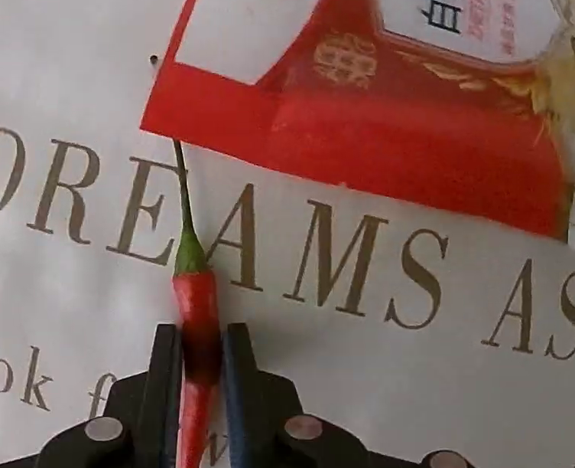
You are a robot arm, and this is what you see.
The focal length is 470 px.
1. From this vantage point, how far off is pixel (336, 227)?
Around 13.5 cm
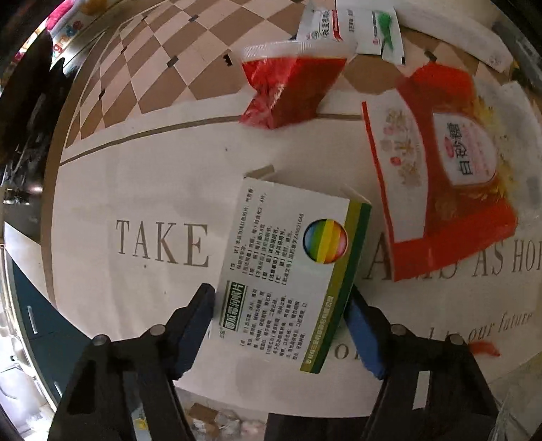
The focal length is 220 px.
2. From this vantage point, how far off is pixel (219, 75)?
Around 14.5 cm
